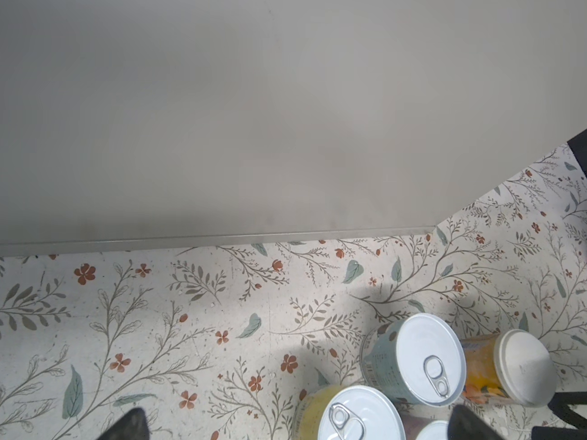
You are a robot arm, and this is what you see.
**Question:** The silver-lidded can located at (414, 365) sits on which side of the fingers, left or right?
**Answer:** right

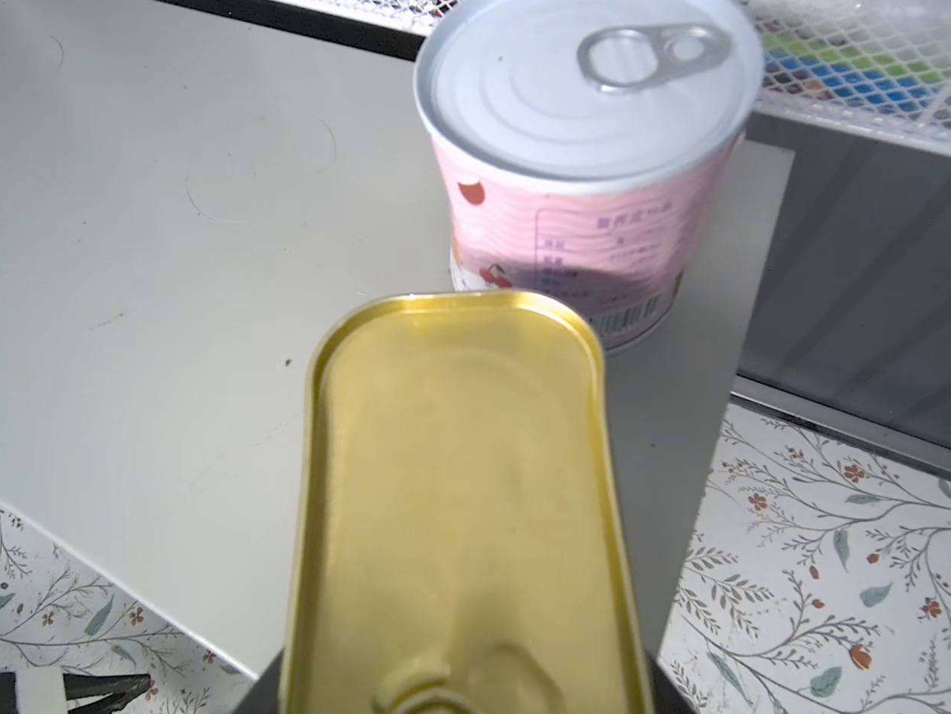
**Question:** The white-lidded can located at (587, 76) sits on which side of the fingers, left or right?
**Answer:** right

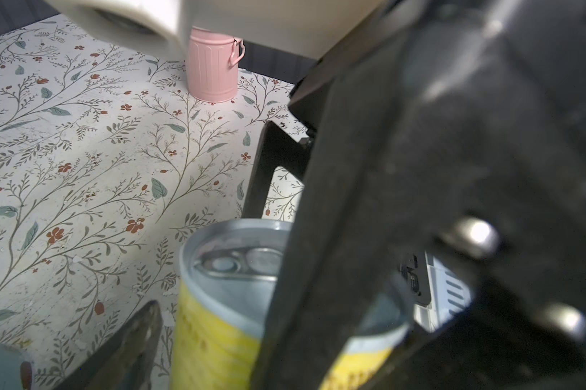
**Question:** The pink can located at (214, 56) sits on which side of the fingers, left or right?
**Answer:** left

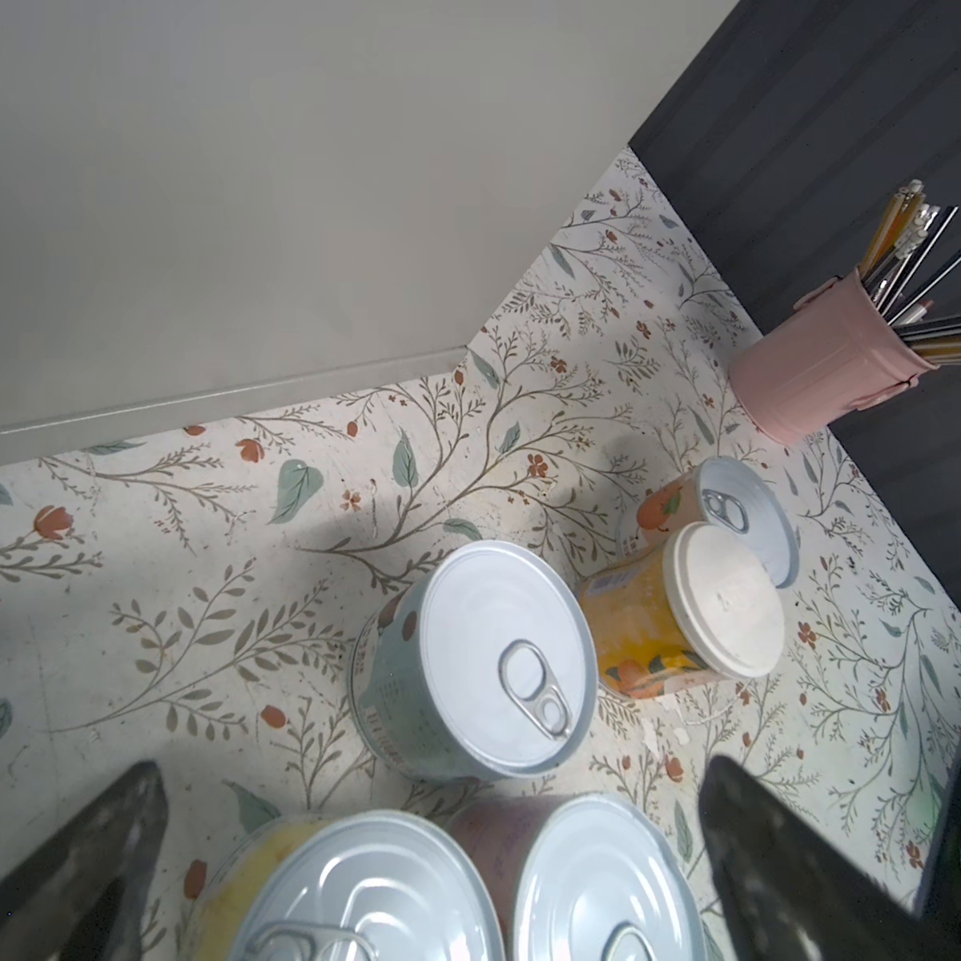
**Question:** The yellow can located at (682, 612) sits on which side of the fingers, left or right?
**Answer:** right

